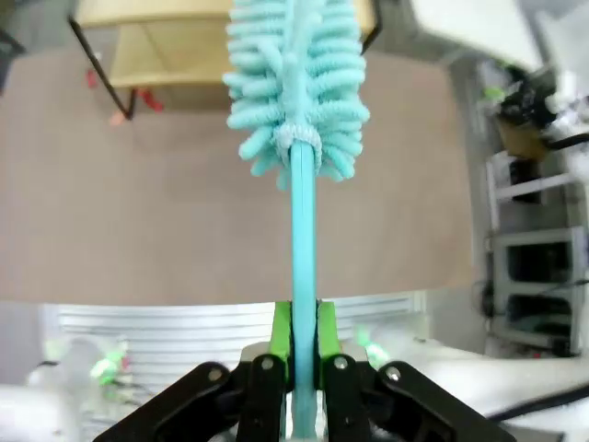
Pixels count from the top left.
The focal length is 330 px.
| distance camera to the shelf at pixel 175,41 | 0.50m. |
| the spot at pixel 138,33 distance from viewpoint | 0.48m. |
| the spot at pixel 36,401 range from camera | 0.37m. |
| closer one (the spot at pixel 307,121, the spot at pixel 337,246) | The spot at pixel 307,121. |
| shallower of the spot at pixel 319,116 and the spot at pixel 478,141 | The spot at pixel 319,116. |
